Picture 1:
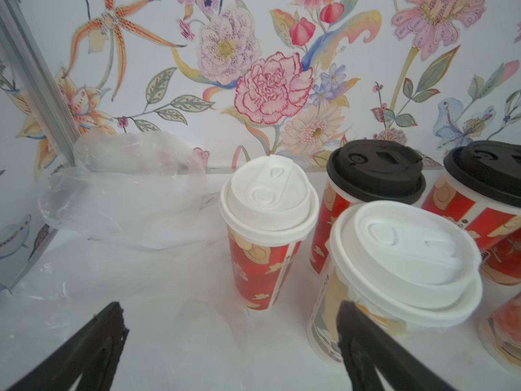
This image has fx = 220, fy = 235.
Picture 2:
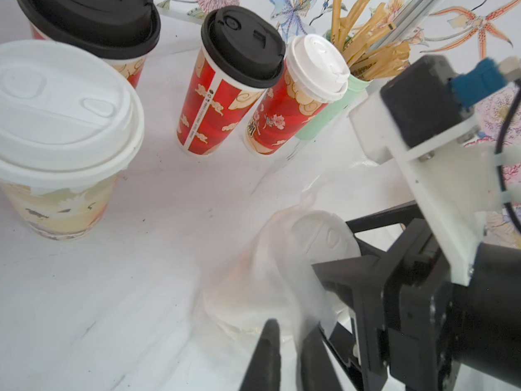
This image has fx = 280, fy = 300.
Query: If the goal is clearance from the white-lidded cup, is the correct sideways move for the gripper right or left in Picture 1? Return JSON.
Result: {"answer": "left"}
